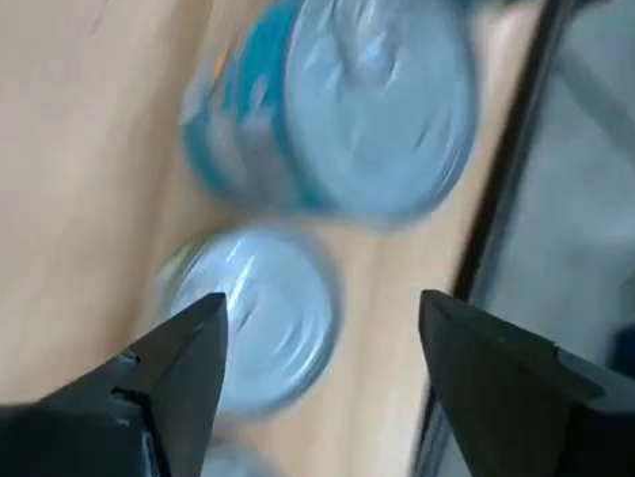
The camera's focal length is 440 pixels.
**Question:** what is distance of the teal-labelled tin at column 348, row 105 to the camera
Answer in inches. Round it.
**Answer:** 5 inches.

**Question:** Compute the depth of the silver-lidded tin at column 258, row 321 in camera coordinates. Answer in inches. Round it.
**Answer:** 8 inches.

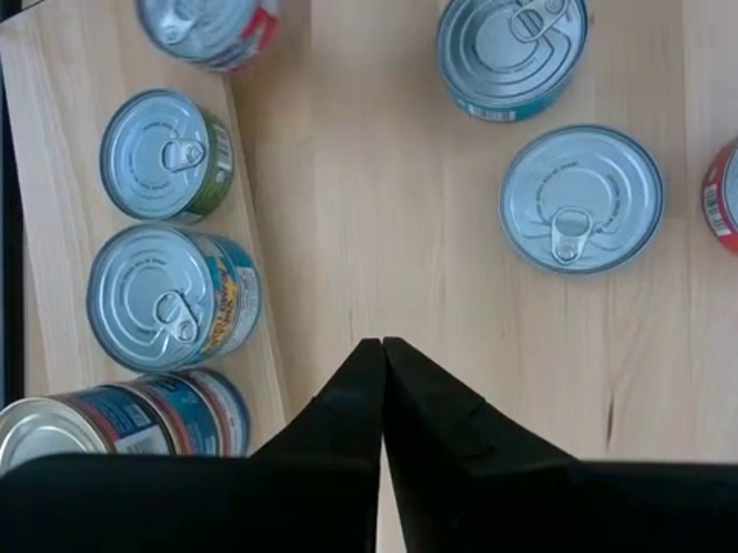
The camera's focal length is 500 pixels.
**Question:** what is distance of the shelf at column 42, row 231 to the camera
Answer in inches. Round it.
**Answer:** 15 inches.

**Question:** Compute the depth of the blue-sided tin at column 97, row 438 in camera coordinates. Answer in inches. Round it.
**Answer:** 8 inches.

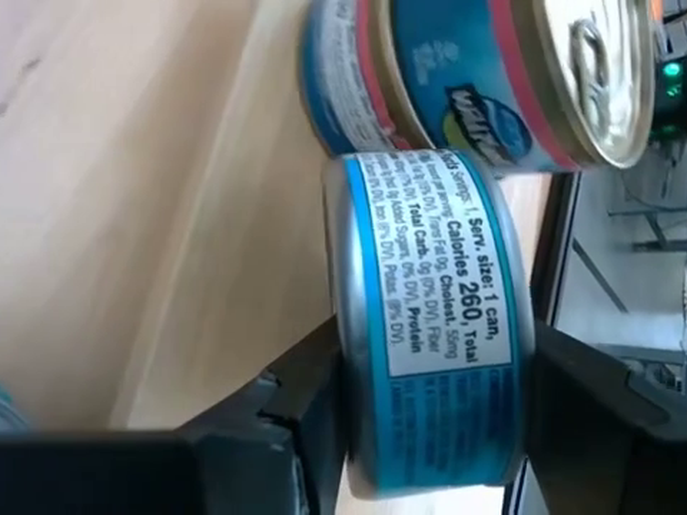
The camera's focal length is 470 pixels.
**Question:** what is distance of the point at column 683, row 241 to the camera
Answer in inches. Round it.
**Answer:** 116 inches.

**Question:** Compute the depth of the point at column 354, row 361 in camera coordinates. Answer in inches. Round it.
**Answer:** 3 inches.

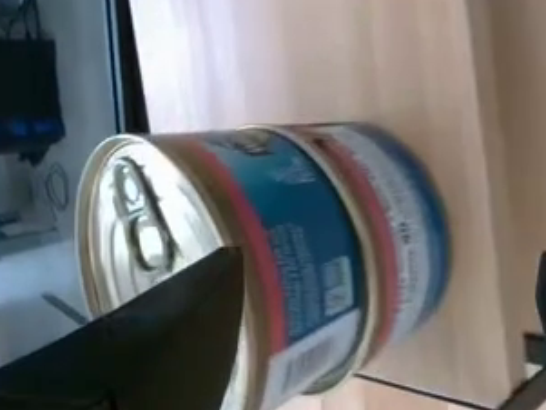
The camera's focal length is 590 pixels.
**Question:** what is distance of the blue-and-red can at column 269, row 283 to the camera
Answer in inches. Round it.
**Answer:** 5 inches.

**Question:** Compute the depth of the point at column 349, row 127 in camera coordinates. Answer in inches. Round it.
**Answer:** 7 inches.

